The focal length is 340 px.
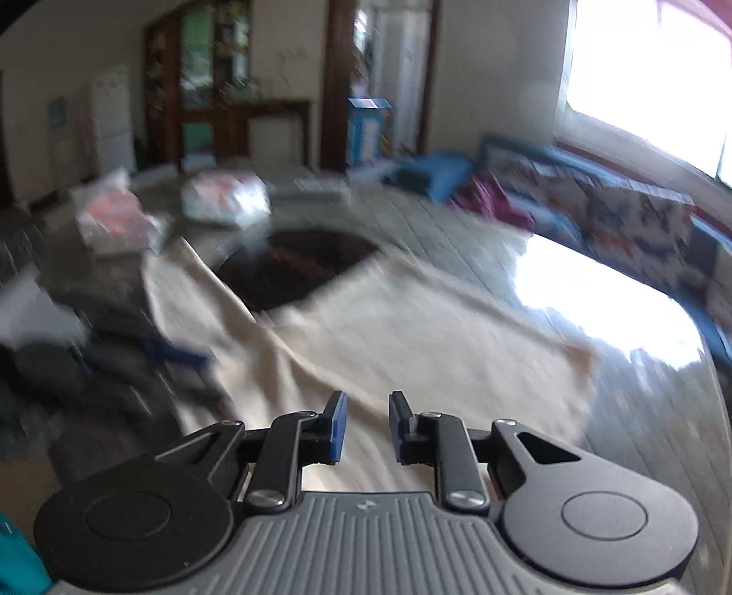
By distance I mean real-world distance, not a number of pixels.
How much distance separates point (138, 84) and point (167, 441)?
5089 millimetres

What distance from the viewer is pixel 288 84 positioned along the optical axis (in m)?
2.188

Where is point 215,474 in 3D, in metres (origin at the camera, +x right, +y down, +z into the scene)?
(-0.032, 0.033, 0.062)

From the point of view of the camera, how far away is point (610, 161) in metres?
1.565

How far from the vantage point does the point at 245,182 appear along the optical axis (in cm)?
48.2

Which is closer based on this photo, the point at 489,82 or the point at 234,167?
the point at 234,167

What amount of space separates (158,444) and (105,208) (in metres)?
0.451

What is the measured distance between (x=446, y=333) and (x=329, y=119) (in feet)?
8.169

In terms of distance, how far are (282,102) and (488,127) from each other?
1404mm

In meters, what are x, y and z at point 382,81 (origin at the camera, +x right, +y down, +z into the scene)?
(0.214, -2.984, 3.564)

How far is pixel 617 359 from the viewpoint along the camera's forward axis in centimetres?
31.1

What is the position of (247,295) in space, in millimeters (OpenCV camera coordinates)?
(-129, -24, 359)

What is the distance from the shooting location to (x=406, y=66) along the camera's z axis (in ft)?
11.236

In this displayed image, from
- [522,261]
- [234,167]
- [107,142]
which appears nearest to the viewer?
[522,261]

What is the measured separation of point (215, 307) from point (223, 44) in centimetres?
358.7

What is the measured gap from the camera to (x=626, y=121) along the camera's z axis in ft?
5.303

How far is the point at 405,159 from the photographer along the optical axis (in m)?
3.877

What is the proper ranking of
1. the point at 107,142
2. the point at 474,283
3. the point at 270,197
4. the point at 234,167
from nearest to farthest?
the point at 474,283 < the point at 270,197 < the point at 234,167 < the point at 107,142

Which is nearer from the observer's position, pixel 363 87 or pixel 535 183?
pixel 535 183

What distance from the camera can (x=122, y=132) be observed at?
283.4 cm

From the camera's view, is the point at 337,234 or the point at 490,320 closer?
the point at 490,320

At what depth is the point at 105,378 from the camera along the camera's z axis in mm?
143

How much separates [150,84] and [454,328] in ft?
16.513
